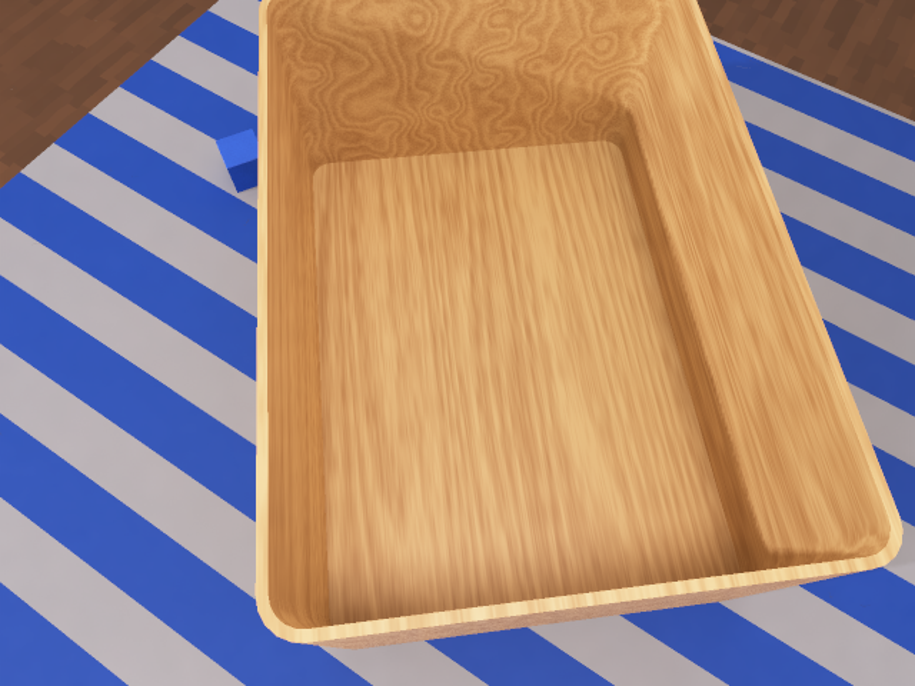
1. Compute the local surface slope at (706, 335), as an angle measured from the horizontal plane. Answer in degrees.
90°
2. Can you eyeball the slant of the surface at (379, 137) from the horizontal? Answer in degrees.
90°
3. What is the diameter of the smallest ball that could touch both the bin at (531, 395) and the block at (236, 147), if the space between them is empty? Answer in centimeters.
1.8 cm
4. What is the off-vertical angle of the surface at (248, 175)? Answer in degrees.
0°
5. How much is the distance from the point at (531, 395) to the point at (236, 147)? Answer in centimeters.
19.4 cm
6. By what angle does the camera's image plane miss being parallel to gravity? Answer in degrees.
65°
